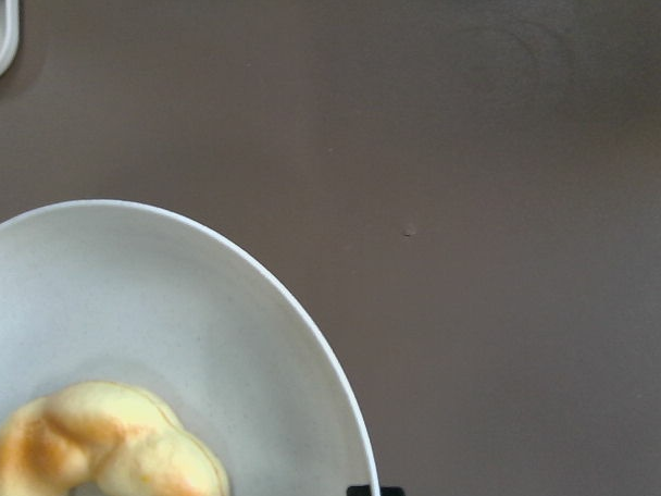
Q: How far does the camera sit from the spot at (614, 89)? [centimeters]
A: 22.7cm
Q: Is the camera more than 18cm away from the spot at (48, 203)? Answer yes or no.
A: Yes
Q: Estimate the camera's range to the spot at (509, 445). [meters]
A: 0.230m
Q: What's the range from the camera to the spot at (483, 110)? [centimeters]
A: 24.2cm
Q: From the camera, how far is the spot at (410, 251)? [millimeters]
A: 248mm
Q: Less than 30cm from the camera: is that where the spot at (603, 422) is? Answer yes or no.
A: Yes
